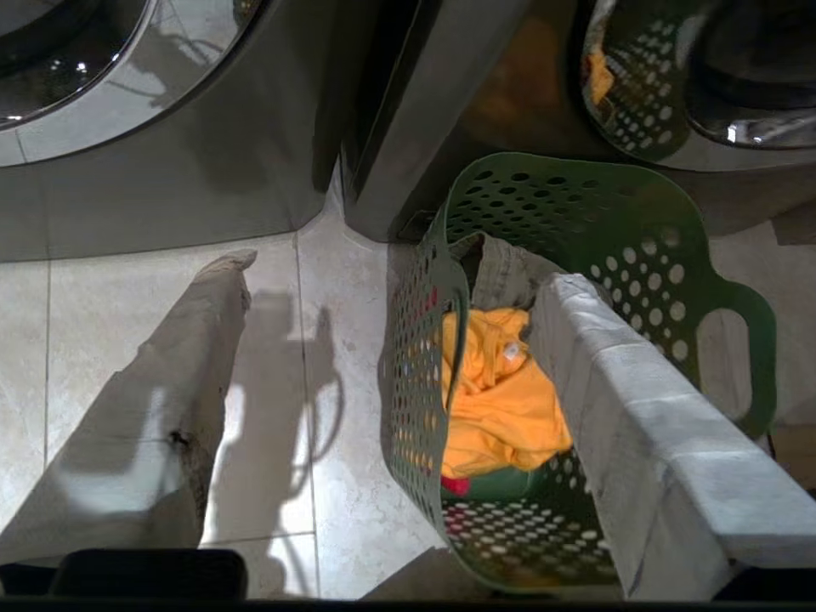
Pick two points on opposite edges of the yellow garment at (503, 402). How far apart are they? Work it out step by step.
Real size ≈ 18.3 cm
Endpoints: (498, 309), (507, 465)
Apparent size = √((507 - 498)² + (465 - 309)²) = 156 px
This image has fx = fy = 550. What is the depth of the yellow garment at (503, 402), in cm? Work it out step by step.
Distance from the camera = focal length × real size / apparent size = 550 × 18.3 / 156 = 64.5 cm
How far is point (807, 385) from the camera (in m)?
0.859
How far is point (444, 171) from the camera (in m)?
0.571
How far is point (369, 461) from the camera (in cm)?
74.2
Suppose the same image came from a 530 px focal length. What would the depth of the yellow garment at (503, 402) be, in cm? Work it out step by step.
Distance from the camera = focal length × real size / apparent size = 530 × 18.3 / 156 = 62.2 cm
